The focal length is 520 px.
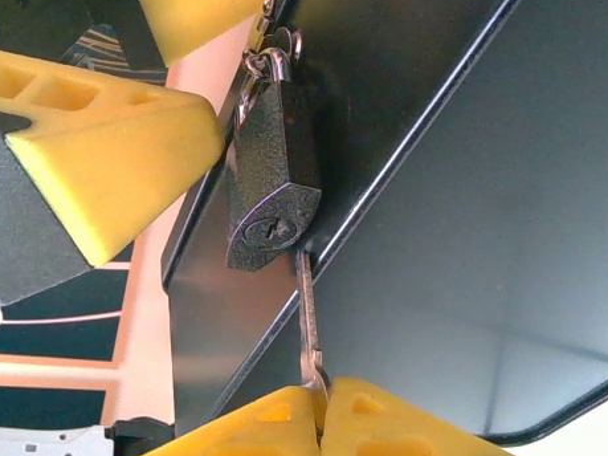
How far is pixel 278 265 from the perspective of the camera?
0.411ft

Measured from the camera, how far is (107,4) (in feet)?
0.629

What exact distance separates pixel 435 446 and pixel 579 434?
20.2 cm

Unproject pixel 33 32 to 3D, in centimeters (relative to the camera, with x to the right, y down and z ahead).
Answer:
(-8.7, -6.3, 16.7)

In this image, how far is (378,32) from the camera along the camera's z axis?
10.1 cm

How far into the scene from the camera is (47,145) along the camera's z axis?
3.62 inches

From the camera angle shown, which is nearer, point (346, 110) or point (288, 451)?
point (288, 451)

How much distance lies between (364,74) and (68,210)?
6.4cm

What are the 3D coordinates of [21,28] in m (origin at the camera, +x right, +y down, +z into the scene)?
(-0.088, -0.062, 0.162)

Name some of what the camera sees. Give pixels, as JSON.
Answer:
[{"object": "key", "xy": [306, 328]}]

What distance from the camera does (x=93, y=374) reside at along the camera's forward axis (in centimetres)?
76.7

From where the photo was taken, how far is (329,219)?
11.1cm

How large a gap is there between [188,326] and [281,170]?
10.1 centimetres

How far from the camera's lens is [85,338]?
2.487 ft

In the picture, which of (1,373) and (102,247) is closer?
(102,247)

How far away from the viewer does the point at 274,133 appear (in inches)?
4.32

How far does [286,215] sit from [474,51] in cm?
4.8

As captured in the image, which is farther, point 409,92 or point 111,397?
point 111,397
